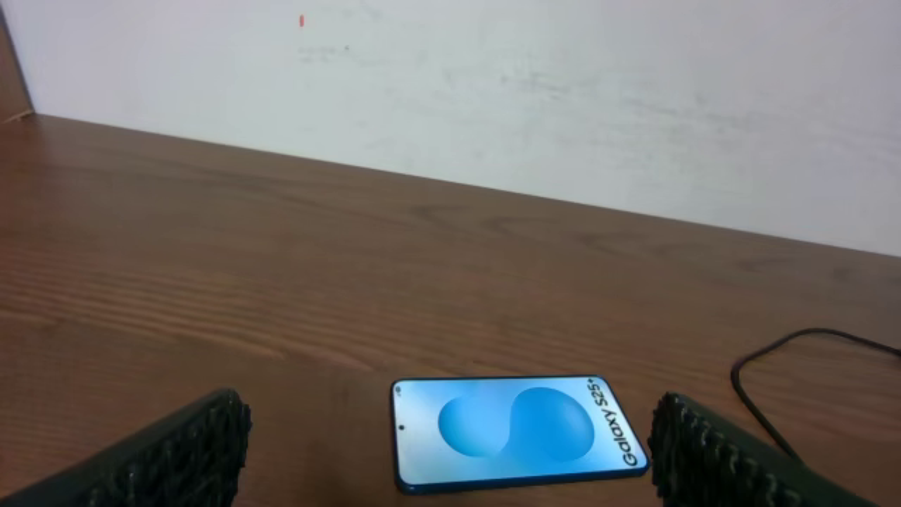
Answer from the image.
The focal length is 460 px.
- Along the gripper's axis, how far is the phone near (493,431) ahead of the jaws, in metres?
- 0.136 metres
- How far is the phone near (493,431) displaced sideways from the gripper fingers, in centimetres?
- 2.5 centimetres right
